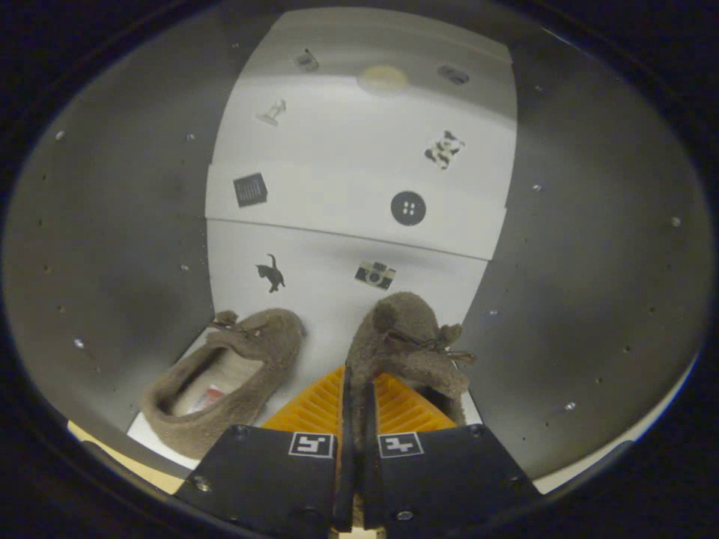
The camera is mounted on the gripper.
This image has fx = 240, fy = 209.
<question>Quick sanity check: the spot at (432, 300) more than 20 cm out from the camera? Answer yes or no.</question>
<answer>yes</answer>
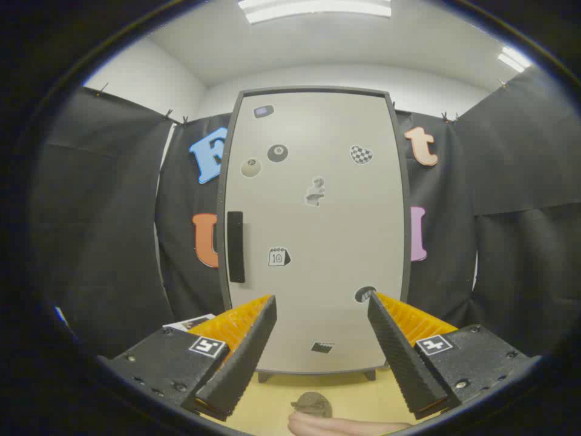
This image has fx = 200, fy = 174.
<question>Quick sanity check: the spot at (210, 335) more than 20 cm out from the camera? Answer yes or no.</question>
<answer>no</answer>
